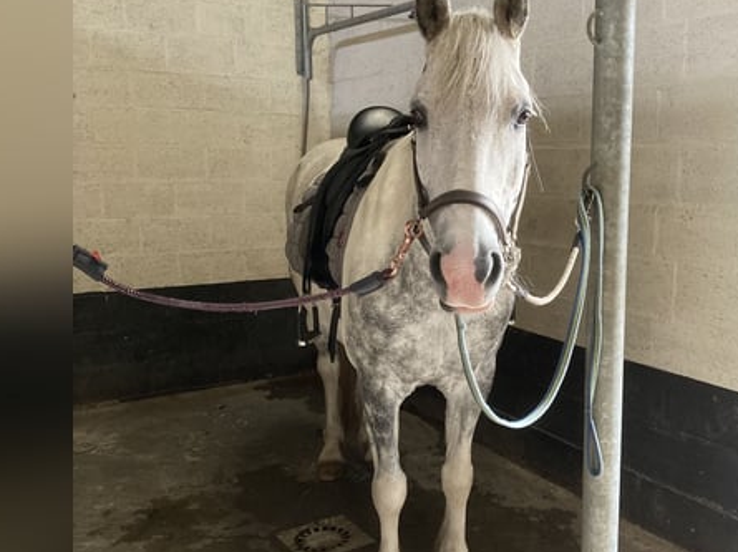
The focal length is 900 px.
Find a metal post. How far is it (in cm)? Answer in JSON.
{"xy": [607, 397], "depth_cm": 229.8}
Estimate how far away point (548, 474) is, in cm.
343.0
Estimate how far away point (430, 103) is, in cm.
199.8
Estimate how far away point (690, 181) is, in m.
2.748
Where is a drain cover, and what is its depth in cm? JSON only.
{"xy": [324, 539], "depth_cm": 298.5}
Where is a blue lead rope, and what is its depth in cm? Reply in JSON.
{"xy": [569, 342], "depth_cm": 218.8}
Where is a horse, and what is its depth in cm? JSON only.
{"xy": [432, 280], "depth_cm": 227.2}
